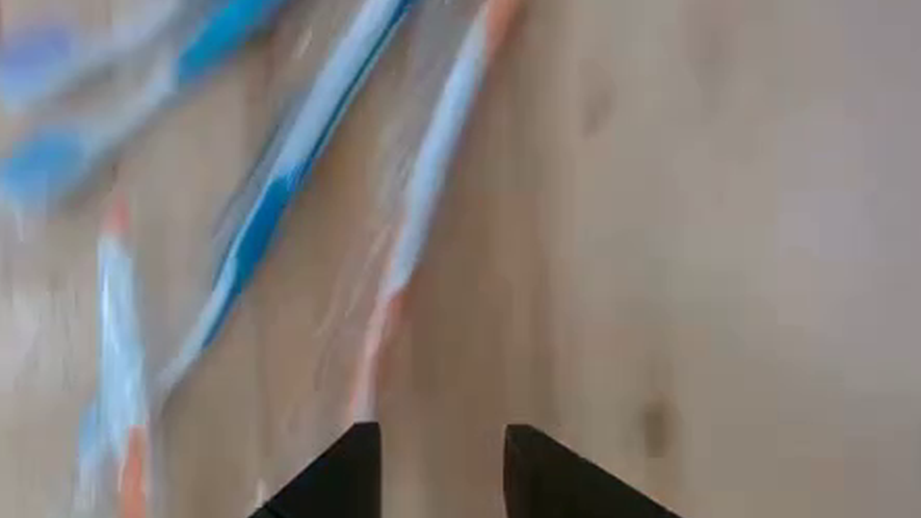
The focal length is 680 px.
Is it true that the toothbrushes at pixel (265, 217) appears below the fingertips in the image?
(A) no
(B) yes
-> A
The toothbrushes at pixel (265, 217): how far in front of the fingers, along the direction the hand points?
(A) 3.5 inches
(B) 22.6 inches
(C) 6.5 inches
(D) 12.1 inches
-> A
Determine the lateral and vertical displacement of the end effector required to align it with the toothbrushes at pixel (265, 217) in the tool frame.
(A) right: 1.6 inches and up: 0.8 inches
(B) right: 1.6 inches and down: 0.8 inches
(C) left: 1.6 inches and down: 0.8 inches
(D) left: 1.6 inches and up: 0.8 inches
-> D
